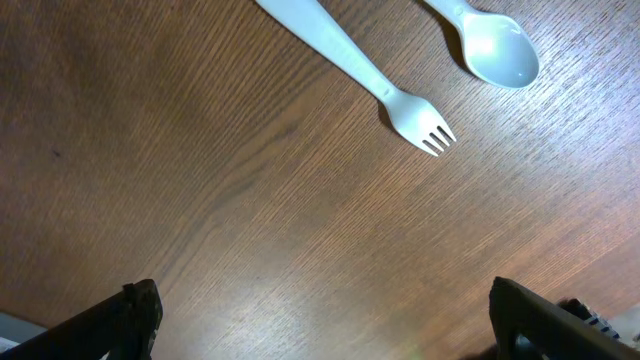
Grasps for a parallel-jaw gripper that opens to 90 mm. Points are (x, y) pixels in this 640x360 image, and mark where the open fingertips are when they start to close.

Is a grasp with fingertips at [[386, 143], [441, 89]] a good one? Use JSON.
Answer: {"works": true}

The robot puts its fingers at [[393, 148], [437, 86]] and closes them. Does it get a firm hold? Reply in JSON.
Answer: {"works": true}

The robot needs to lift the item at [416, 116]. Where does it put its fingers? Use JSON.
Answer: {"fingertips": [[385, 143], [440, 89]]}

